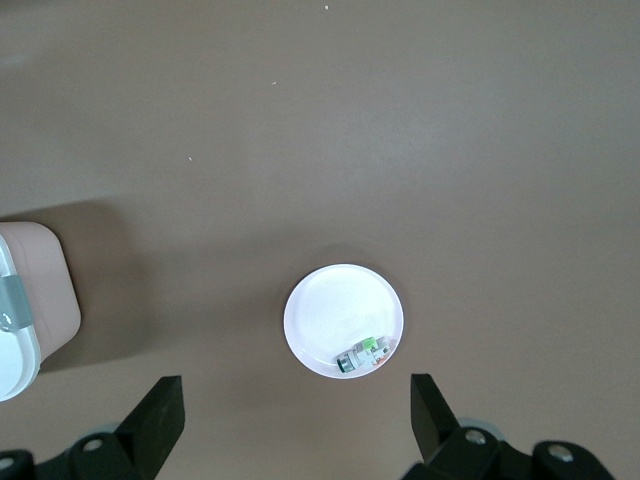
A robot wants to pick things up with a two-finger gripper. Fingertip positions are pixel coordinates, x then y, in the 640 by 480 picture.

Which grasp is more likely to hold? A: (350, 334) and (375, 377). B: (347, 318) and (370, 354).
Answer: A

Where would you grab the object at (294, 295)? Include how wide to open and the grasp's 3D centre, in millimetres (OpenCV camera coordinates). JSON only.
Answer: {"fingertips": [[345, 341], [386, 364]], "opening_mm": 76, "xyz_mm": [70, 177, 615]}

